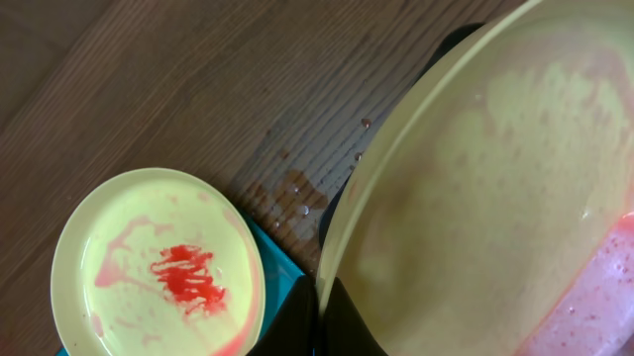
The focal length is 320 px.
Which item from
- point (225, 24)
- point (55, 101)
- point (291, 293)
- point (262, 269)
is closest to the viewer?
point (291, 293)

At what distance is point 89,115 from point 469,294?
0.391 metres

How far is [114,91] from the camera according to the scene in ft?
1.103

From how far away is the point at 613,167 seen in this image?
0.384ft

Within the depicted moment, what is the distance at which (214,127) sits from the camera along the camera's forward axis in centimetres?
29.6

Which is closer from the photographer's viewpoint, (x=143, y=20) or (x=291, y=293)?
(x=291, y=293)

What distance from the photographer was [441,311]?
0.106 meters

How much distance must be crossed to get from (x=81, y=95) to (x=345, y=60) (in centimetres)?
29.2

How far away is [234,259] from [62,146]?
249mm

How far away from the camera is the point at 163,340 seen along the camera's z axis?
0.856 feet

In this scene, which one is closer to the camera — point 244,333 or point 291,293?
point 291,293

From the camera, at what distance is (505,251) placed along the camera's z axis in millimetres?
110

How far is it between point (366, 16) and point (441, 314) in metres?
0.248

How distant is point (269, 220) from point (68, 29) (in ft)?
1.047

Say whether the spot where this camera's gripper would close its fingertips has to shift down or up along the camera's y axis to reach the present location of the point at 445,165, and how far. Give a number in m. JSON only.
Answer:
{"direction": "up", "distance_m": 0.037}

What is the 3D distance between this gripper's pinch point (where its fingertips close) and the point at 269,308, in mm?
173

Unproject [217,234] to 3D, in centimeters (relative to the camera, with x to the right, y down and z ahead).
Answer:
(-8.0, 4.5, 25.6)

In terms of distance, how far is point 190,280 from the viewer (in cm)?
25.9

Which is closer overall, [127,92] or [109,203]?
[109,203]

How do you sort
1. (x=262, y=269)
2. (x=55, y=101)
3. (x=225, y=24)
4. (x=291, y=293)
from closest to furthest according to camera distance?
(x=291, y=293) < (x=262, y=269) < (x=225, y=24) < (x=55, y=101)

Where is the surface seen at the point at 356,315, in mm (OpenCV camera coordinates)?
(8, 30, 69)

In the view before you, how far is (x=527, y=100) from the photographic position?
92 mm

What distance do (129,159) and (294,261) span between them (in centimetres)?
19.8

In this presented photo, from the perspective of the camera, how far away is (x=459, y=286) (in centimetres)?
10.6

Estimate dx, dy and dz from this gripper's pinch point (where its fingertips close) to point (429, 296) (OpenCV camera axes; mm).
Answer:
(36, 4, 7)

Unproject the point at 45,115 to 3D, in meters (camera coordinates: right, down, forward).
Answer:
(-0.308, -0.072, 0.358)

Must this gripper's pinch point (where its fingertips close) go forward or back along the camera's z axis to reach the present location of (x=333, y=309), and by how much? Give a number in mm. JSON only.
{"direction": "back", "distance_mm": 23}
